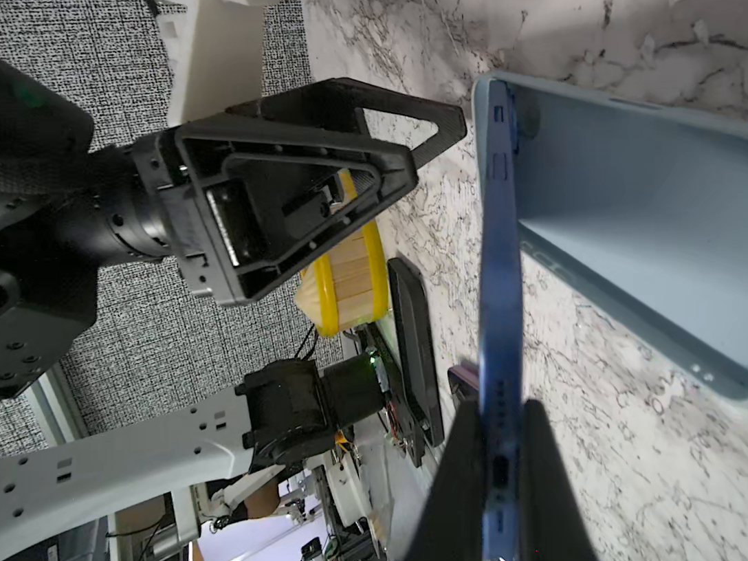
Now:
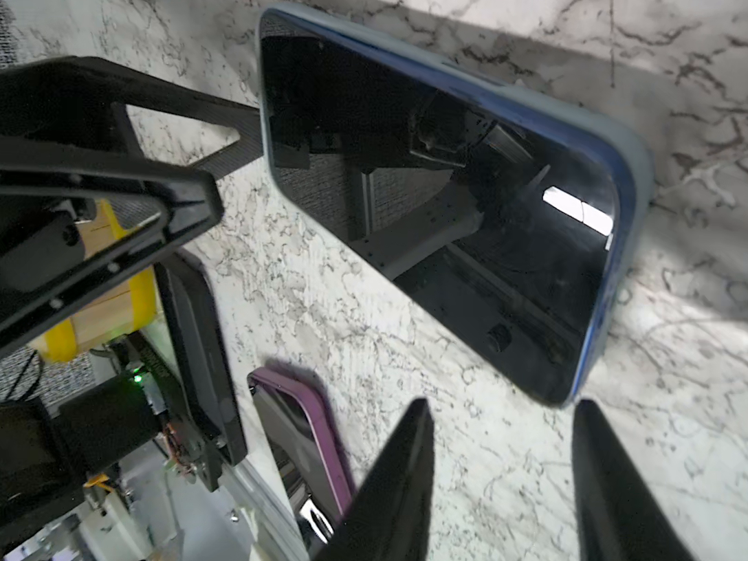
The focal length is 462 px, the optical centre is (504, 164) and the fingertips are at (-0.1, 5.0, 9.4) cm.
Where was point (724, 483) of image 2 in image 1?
out of view
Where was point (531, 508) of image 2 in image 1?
[680, 543]
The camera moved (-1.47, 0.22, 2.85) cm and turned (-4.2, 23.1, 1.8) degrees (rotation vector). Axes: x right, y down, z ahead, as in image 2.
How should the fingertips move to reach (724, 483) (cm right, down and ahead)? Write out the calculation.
Match in image 1: out of view, so can't triangulate
Depth by eye ≈ 11.7 cm
Right of the camera ≈ 5.6 cm
Down from the camera ≈ 7.6 cm
Offset = (right, down, depth) − fingertips = (5.6, 7.6, 11.7) − (-0.1, 5.0, 9.4) = (5.7, 2.6, 2.3) cm
If I closed now, would that point be between the fingertips? no
